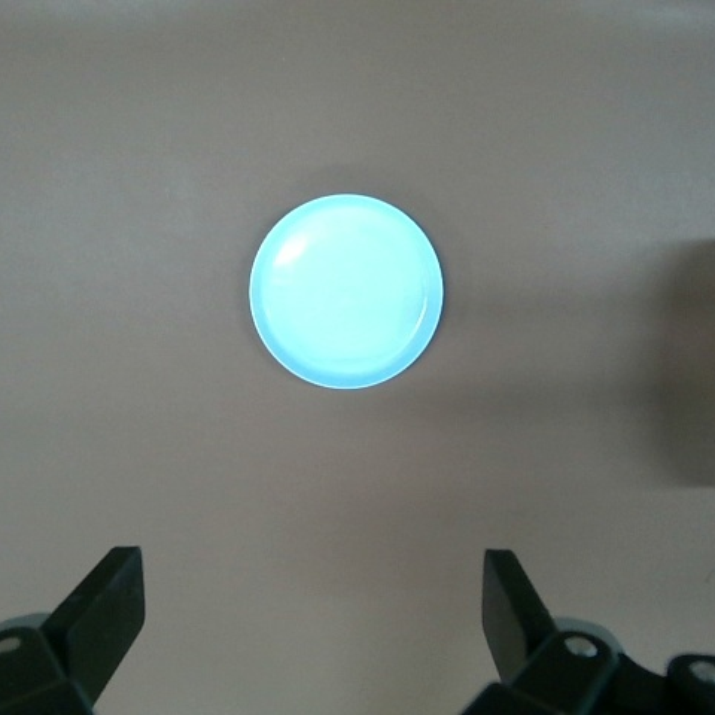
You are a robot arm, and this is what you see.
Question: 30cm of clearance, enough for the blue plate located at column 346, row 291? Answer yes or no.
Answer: yes

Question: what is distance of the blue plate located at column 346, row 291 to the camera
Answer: 22.3in

